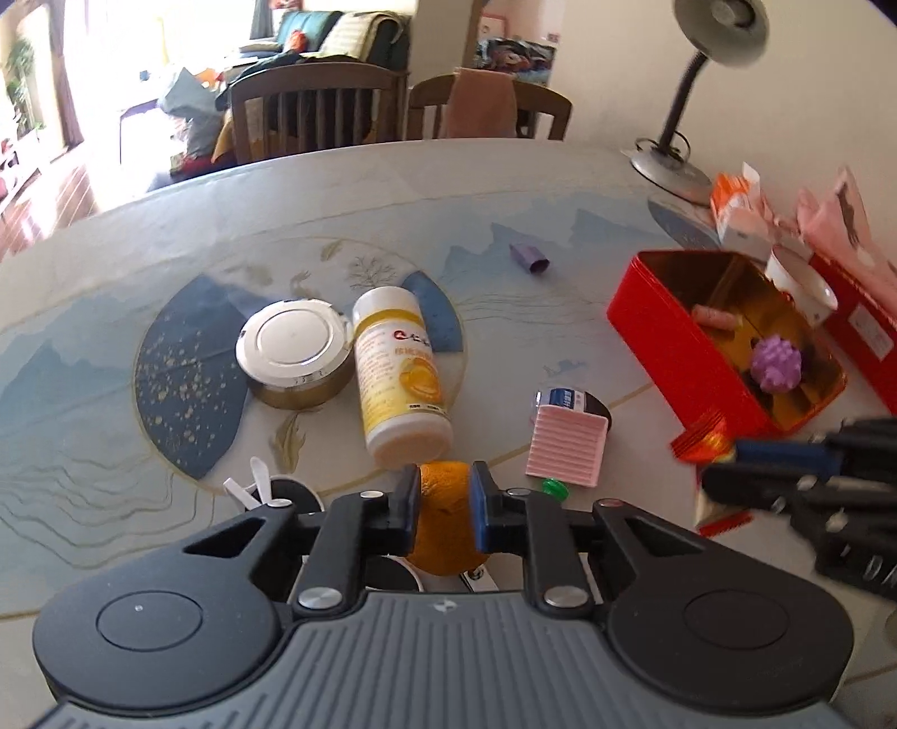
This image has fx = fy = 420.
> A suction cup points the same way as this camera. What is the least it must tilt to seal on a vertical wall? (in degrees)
~49°
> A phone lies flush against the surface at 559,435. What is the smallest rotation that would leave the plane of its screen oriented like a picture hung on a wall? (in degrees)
~64°
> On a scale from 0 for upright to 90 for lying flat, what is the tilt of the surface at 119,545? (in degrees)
~90°
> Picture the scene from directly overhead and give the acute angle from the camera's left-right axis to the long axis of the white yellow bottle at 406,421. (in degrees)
~77°
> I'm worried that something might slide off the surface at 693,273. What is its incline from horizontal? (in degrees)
~89°
